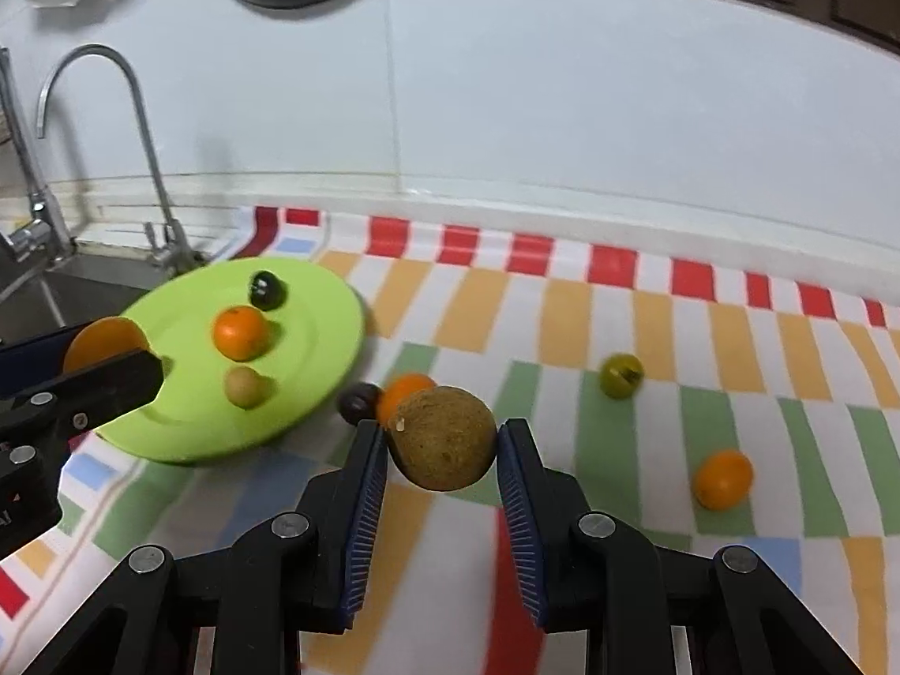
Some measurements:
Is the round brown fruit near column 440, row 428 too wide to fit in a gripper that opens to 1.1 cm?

yep

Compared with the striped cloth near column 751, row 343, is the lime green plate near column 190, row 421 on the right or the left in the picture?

left

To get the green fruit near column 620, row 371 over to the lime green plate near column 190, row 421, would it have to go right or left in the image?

left

